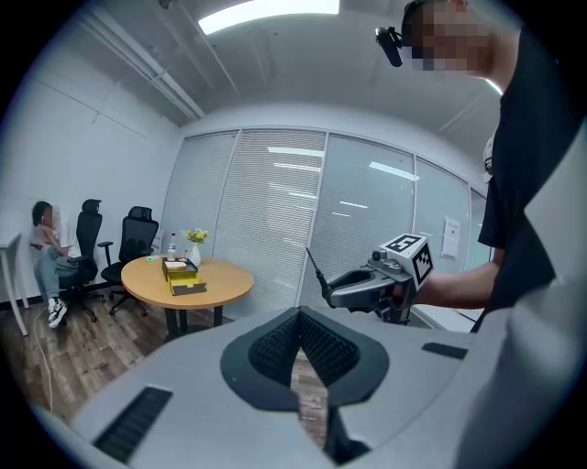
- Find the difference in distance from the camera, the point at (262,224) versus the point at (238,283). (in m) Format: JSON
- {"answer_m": 0.49}
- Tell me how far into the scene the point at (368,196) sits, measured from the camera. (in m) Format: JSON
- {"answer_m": 1.31}
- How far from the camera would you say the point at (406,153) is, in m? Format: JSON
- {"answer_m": 1.27}
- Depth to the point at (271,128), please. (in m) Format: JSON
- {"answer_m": 1.43}
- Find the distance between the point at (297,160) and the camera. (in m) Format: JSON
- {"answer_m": 1.40}
